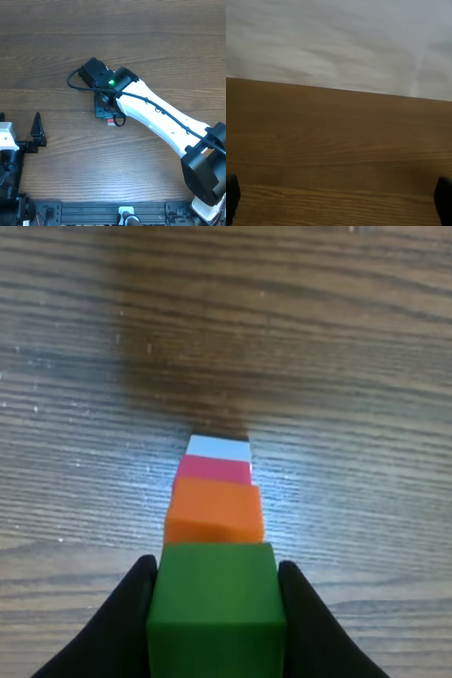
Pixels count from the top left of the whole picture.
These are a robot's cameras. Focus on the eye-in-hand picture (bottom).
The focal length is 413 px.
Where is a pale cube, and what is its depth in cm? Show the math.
Position in the image: (219, 451)
Edges: (189, 445), (250, 451)
Apparent span = sqrt((250 - 189)**2 + (451 - 445)**2) = 61 px
Real span ~ 2.5 cm
Distance from the camera = focal length * real span / apparent span = 413 * 2.5 / 61 = 16.9 cm
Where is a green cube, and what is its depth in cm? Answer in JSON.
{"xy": [218, 610], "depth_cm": 7.5}
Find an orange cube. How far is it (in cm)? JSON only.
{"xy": [212, 513], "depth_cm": 11.2}
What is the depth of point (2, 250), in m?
0.155
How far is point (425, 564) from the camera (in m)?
0.196
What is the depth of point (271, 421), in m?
0.174
